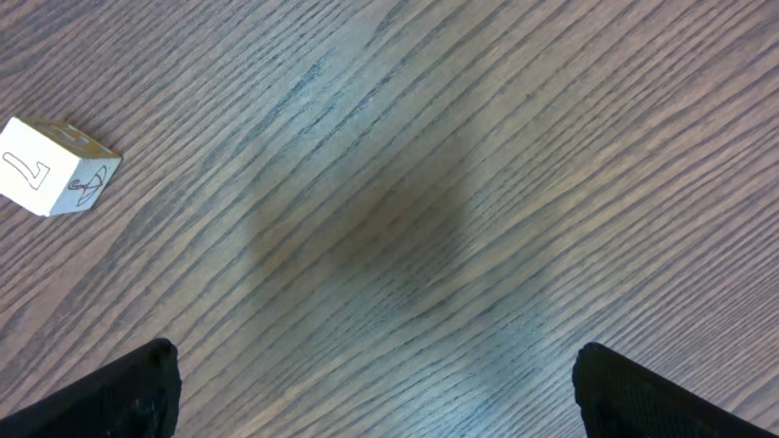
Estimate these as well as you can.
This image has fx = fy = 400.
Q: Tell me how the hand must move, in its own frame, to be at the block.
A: 13.4 cm left, 2.4 cm up, 8.1 cm forward.
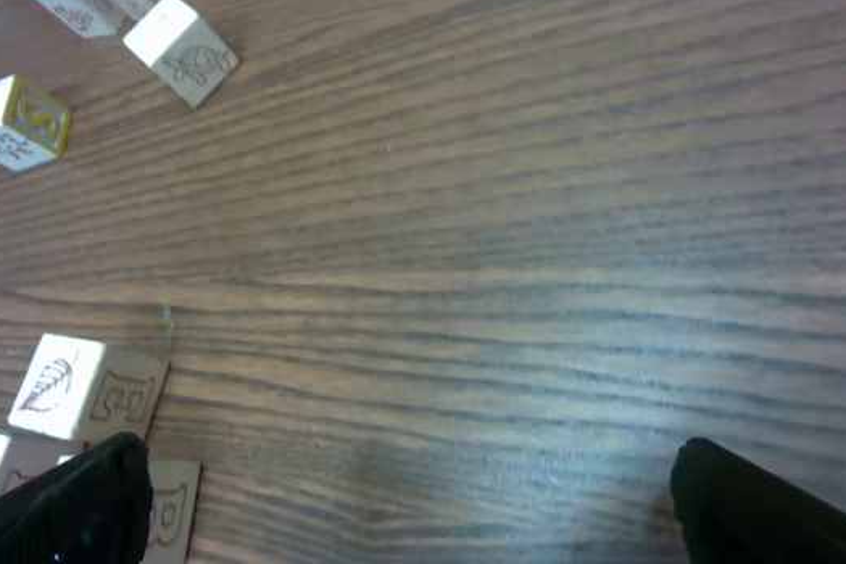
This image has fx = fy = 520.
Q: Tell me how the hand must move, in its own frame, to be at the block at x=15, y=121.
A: 19.6 cm left, 3.4 cm up, 18.1 cm forward.
